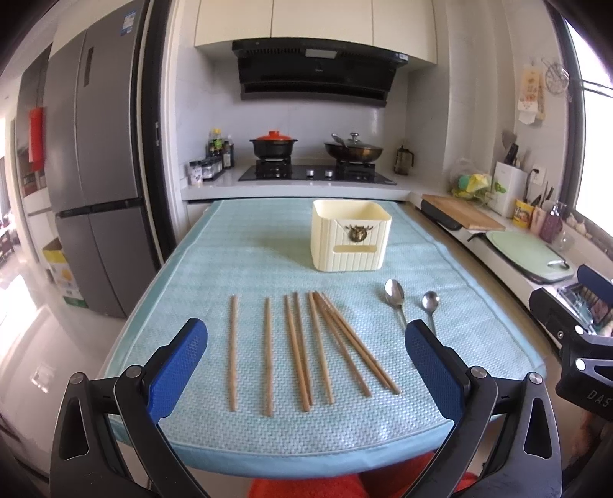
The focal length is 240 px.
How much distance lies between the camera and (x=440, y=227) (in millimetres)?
783

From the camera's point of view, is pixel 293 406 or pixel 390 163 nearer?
pixel 293 406

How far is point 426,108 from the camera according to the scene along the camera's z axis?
1039 millimetres

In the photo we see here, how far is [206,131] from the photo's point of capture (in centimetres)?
114.5

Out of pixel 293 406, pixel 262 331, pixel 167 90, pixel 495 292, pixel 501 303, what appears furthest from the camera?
pixel 167 90

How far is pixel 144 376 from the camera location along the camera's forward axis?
60mm

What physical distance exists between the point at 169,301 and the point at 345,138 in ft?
4.525

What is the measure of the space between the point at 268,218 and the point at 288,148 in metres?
0.547

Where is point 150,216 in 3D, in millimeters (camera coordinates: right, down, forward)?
(-682, -166, 879)

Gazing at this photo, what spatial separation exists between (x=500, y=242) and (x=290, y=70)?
1255 millimetres

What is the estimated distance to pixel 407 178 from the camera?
4.130ft

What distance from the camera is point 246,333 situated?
1.174ft

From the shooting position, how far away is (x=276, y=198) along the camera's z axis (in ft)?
3.096

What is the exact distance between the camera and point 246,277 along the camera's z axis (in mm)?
491

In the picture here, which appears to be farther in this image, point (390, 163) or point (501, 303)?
point (390, 163)

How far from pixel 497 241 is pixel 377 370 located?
0.547 meters

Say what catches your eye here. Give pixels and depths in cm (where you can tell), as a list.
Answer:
- grey fridge [95,161]
- cream ribbed utensil holder [351,239]: 47.6 cm
- light blue mat [249,261]: 54.5 cm
- black pot [274,147]: 107.8 cm
- wok [353,151]: 105.5 cm

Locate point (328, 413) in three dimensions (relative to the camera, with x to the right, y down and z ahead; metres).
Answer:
(0.029, 0.195, 0.240)
